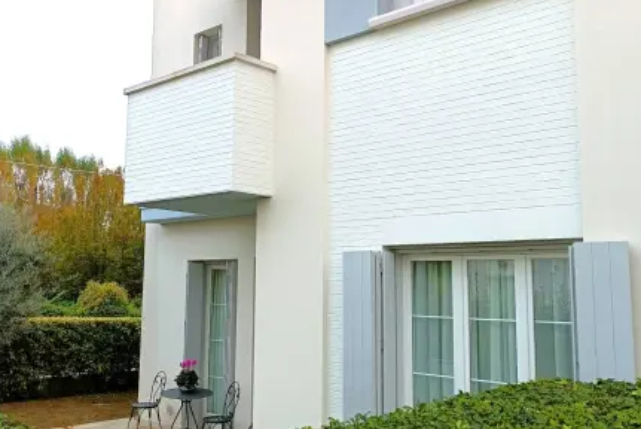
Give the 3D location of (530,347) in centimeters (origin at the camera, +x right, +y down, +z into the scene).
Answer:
(172, 109, 585)

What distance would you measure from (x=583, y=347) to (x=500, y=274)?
104 cm

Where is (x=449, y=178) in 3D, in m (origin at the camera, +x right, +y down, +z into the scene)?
(1.16, -0.33, 6.28)

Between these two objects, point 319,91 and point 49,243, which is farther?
point 49,243

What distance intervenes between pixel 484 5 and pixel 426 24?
59 cm

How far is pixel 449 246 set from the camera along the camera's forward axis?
6373 millimetres

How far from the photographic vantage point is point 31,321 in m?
13.4

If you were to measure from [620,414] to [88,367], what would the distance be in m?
12.6

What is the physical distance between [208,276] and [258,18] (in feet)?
13.4

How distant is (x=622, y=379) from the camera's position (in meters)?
5.10

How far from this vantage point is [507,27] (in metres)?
6.06

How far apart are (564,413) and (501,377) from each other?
2.39 meters

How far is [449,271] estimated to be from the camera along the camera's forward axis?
6.44 metres

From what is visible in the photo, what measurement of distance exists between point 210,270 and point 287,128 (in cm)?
394

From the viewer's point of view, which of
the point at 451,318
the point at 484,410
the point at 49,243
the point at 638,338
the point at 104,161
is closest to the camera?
the point at 484,410

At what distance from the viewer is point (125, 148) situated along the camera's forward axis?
8.24 m

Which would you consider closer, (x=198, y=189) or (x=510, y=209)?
(x=510, y=209)

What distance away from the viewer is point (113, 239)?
25.9 m

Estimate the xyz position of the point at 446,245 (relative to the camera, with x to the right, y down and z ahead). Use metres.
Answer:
(1.13, 0.27, 6.32)

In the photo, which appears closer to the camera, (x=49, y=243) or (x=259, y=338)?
(x=259, y=338)

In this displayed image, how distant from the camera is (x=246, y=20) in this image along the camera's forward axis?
10.3 metres

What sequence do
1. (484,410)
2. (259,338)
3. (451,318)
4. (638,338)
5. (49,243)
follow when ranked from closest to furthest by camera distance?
(484,410) → (638,338) → (451,318) → (259,338) → (49,243)

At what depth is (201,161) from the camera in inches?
291
